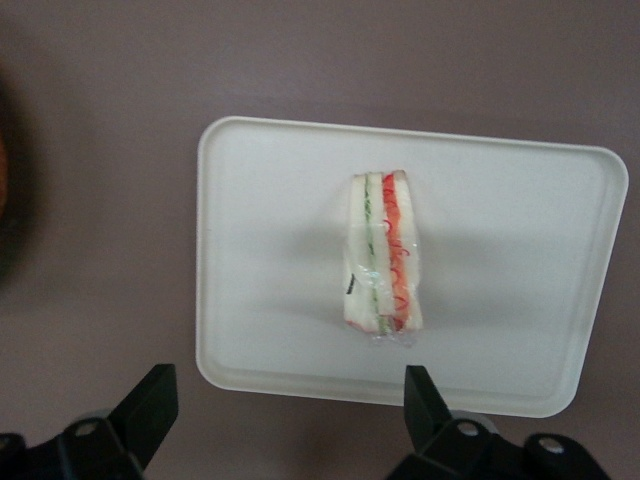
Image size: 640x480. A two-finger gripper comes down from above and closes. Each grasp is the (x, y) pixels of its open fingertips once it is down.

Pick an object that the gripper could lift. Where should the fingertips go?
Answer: [[336, 252], [427, 250]]

